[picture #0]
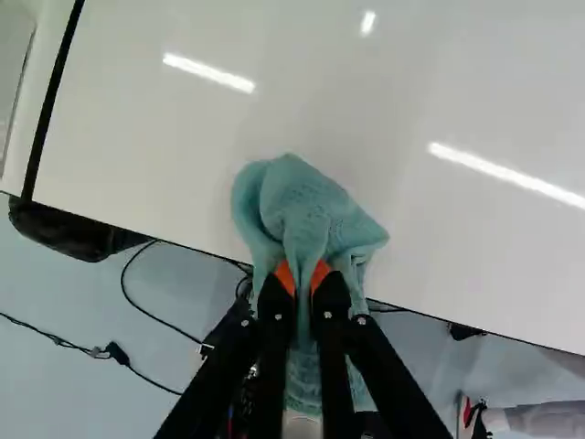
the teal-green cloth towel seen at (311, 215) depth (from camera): 0.178 m
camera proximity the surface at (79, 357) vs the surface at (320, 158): the surface at (320, 158)
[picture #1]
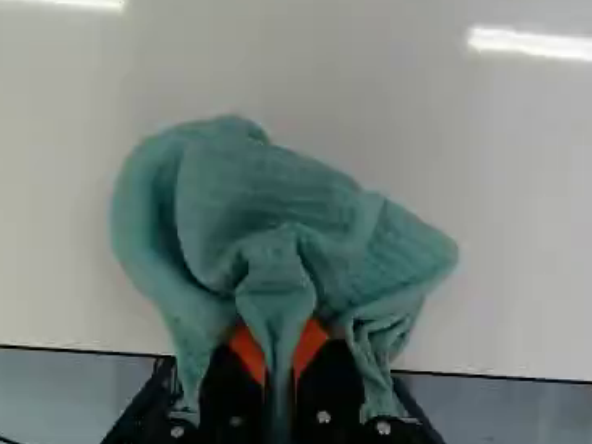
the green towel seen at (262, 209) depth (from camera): 0.183 m
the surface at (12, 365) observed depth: 0.928 m
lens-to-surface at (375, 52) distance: 0.203 m
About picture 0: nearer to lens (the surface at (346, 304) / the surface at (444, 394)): the surface at (346, 304)
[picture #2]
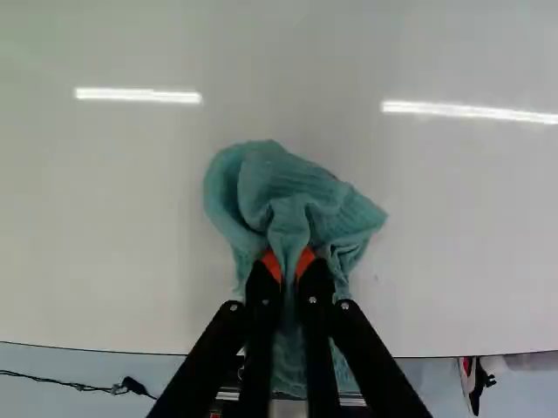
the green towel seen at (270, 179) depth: 0.183 m
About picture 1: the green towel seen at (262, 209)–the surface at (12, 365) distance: 1.108 m
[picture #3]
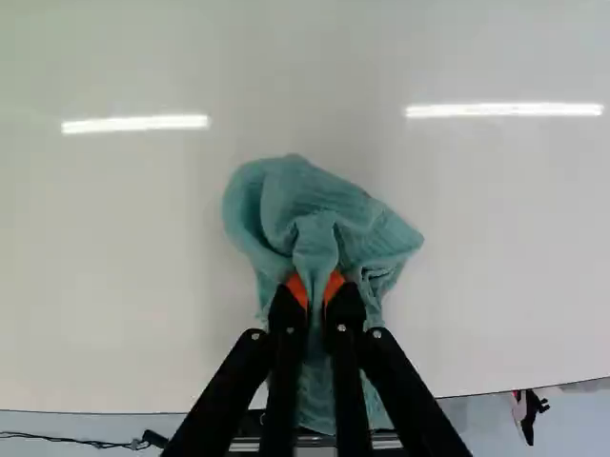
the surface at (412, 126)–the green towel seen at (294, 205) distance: 0.130 m
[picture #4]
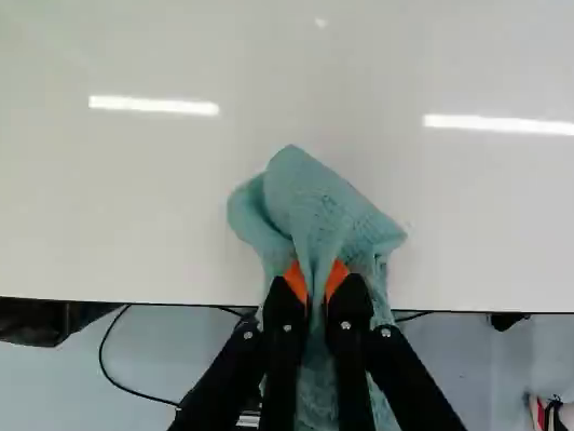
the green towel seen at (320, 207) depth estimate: 0.184 m
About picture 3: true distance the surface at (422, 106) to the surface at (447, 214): 0.101 m
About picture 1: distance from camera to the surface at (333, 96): 0.202 m
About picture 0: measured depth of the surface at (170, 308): 1.020 m
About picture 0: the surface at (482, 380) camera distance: 1.038 m
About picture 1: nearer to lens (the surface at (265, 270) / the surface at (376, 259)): the surface at (265, 270)
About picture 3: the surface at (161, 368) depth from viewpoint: 0.225 m
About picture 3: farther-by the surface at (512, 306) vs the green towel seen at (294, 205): 0.040 m
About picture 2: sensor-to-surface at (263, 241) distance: 0.180 m
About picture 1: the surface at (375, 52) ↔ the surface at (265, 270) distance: 0.122 m
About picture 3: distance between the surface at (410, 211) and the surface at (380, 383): 0.151 m
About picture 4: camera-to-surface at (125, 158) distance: 0.294 m
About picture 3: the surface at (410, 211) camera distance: 0.212 m
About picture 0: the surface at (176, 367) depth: 1.051 m
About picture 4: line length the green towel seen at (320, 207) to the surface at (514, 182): 0.233 m
